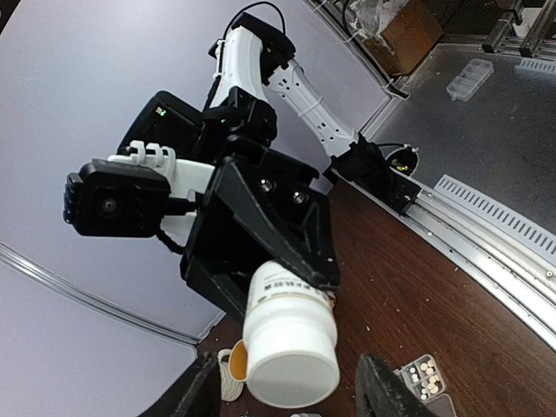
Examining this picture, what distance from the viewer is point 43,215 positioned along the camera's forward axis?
0.595m

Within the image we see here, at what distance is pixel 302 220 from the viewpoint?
0.160 metres

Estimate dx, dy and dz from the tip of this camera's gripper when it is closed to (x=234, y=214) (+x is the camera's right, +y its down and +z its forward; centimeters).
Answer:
(-2.6, -5.5, 4.6)

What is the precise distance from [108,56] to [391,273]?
74.8 centimetres

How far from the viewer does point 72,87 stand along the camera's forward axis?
50.1cm

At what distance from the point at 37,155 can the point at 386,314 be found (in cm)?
85.2

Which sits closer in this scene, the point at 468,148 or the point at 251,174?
the point at 251,174

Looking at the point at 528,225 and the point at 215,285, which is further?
the point at 528,225

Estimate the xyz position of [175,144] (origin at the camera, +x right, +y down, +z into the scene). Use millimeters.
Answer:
(-85, -56, 211)

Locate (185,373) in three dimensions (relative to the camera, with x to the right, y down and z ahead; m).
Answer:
(-0.030, 0.046, 0.075)

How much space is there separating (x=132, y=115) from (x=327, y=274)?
0.655 m

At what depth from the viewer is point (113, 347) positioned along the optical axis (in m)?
0.674

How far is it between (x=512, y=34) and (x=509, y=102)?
0.870 feet

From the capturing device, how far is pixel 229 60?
338 mm

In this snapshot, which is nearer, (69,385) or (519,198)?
(519,198)

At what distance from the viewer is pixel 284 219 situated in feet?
0.511

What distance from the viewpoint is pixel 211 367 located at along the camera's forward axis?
8.6 centimetres

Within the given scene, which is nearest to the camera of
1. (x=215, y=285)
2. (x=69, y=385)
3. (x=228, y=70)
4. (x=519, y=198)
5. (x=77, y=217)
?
(x=77, y=217)

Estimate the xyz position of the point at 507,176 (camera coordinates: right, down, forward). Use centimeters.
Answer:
(37.9, -7.0, 40.1)

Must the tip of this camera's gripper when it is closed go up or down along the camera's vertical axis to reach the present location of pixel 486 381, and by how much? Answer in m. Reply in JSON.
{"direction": "down", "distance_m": 0.169}

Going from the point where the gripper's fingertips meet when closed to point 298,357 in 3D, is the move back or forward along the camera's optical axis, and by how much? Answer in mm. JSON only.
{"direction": "back", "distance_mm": 17}

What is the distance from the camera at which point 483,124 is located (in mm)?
482

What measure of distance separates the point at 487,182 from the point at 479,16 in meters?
2.385

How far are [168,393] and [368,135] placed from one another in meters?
0.782

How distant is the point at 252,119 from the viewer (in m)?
0.263

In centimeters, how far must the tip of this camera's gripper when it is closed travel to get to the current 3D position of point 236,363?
50.2

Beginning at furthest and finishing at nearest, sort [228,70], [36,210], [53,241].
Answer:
[53,241]
[36,210]
[228,70]
